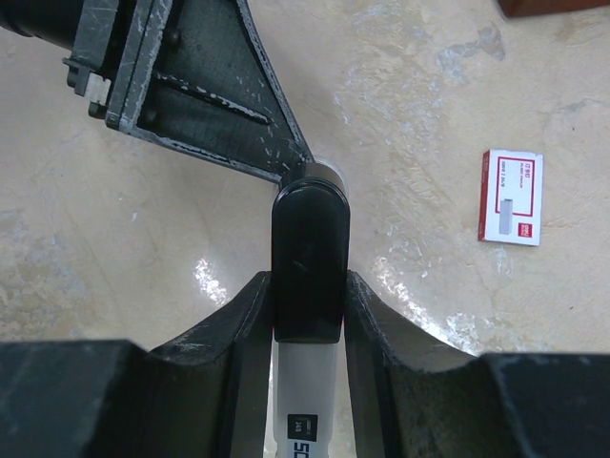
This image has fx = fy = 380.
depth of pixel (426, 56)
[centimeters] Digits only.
29.9

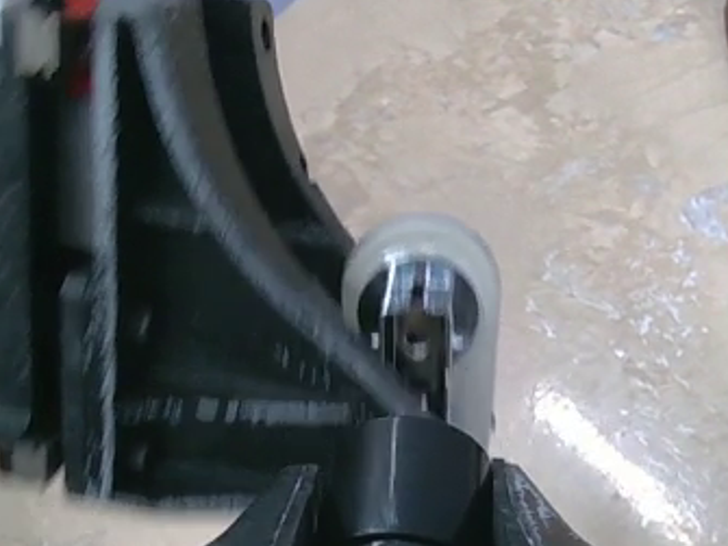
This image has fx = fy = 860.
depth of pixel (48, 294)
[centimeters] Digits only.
16.4

